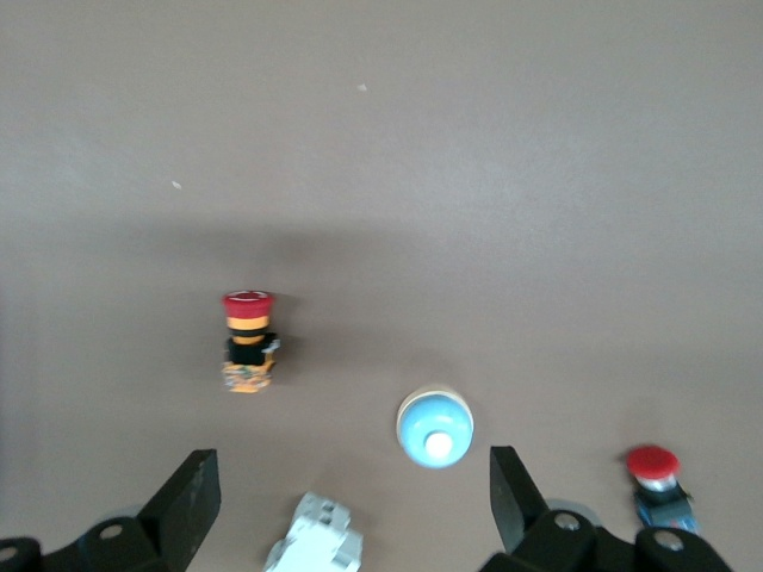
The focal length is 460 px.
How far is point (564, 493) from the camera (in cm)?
40.5
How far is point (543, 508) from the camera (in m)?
0.115
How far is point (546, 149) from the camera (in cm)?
36.0
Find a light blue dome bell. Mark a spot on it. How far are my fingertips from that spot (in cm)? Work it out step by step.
Where the fingertips would meet: at (353, 455), depth ~ 16.4 cm
Light blue dome bell: at (435, 422), depth ~ 36.6 cm
Forward = object depth - fingertip depth = 36.6 - 16.4 = 20.2 cm
Right of the fingertips ~ 5.2 cm
Down from the fingertips ~ 4.7 cm
Straight-line distance = sqrt(forward**2 + right**2 + down**2) = sqrt(20.2**2 + 5.2**2 + 4.7**2) = 21.4 cm
